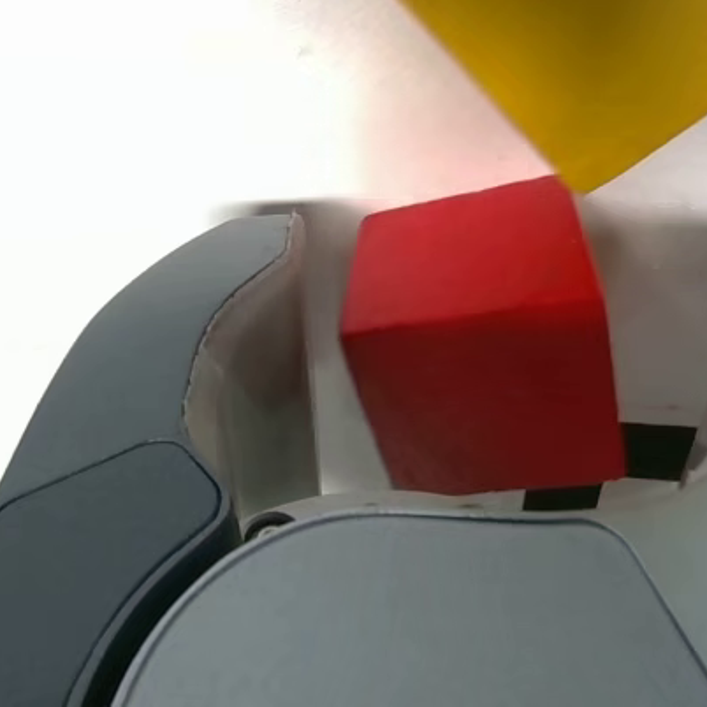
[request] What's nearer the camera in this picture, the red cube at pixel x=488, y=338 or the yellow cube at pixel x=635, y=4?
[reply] The yellow cube is in front.
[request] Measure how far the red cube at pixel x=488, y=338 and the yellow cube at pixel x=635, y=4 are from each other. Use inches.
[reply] Around 1.9 inches, point to point.
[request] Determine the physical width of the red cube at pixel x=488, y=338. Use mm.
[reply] I'd estimate 39 millimetres.
